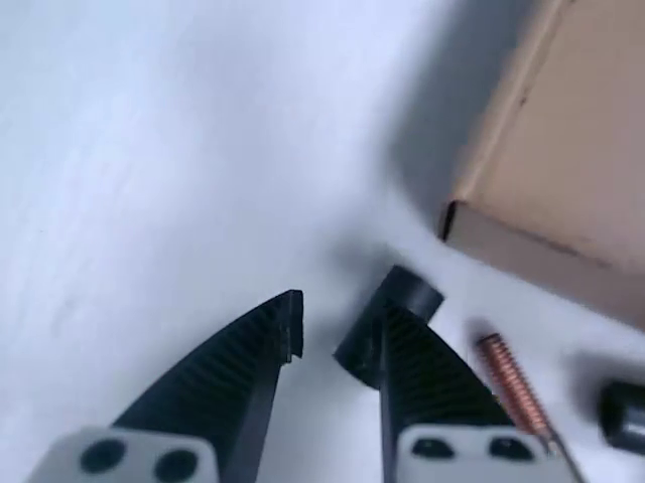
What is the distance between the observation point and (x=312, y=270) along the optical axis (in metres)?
0.155

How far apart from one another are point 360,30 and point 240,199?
7.8 cm

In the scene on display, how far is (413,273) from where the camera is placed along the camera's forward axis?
0.480 ft

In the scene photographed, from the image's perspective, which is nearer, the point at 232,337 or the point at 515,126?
the point at 232,337

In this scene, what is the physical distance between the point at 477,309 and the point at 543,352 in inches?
0.88

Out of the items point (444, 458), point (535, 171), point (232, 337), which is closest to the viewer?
point (444, 458)

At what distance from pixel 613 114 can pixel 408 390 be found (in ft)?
0.394

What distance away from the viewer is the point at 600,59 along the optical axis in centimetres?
15.4

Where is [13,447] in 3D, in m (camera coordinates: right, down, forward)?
(-0.115, 0.075, 0.163)

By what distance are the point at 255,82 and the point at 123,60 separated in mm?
59

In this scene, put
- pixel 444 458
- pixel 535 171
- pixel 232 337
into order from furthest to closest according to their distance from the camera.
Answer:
pixel 535 171 > pixel 232 337 > pixel 444 458

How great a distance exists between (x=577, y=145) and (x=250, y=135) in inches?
4.46

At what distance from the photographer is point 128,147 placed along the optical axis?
0.178m

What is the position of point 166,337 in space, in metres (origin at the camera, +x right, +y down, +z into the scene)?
(-0.057, 0.033, 0.159)

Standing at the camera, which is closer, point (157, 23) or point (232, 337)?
point (232, 337)

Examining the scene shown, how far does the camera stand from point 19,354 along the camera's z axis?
169 millimetres

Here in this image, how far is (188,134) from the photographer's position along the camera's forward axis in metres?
0.174

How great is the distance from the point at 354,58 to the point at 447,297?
93 mm

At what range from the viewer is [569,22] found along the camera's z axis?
0.520 ft

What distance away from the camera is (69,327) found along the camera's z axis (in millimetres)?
167

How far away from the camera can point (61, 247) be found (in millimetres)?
174

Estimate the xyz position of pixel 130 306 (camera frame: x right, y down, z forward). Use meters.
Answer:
(-0.072, 0.023, 0.164)
